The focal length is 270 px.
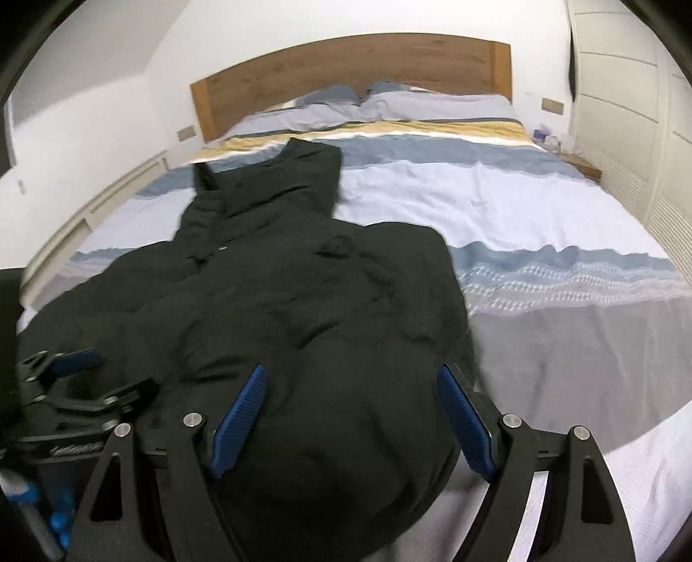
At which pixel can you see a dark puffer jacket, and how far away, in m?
[303,294], 0.157 m

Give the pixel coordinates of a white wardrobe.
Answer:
[627, 108]

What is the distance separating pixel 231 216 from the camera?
0.309 metres

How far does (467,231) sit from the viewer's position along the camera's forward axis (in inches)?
11.91

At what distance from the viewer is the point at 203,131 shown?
1248 mm

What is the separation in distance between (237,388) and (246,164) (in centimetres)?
80.7

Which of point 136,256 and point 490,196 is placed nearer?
point 136,256

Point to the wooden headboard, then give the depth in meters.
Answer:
(346, 65), 0.965 meters

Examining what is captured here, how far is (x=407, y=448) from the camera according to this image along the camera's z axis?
9.0 centimetres

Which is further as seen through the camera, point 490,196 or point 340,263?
point 490,196

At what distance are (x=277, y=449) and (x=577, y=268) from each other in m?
0.345

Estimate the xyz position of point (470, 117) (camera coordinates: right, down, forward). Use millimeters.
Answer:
(468, -697, 811)

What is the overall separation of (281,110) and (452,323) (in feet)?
4.404

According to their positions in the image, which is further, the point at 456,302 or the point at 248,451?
the point at 456,302

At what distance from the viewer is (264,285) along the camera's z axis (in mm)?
173

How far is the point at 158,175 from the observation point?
55.78 inches

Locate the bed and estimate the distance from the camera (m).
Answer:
[498, 208], 0.341 m

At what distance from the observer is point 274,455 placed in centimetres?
8.2

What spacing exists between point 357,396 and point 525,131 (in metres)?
1.201

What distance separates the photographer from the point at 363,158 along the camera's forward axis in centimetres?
56.6

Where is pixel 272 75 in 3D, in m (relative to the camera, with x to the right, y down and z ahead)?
(-0.426, -1.165, 1.018)
